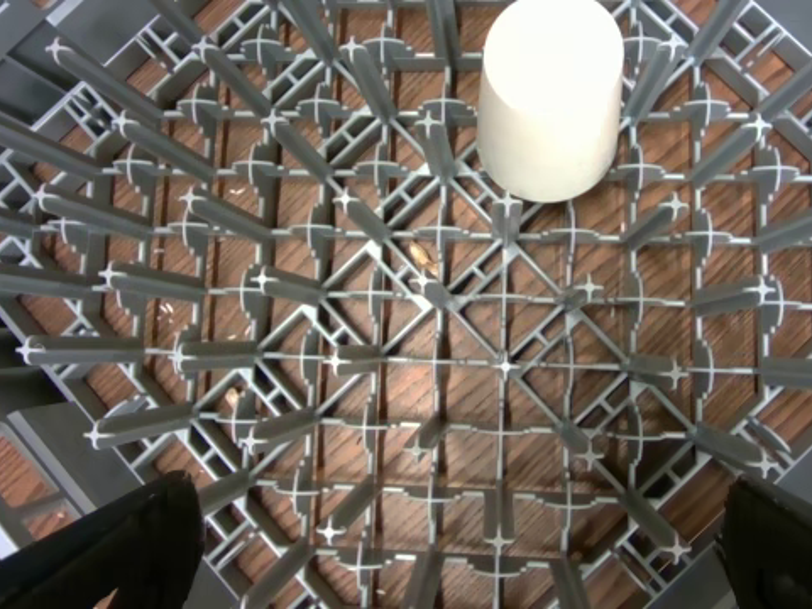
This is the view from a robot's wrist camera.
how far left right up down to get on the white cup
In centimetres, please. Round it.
Right by 4 centimeters, up by 6 centimeters

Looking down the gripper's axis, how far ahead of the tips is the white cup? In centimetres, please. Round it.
16 centimeters

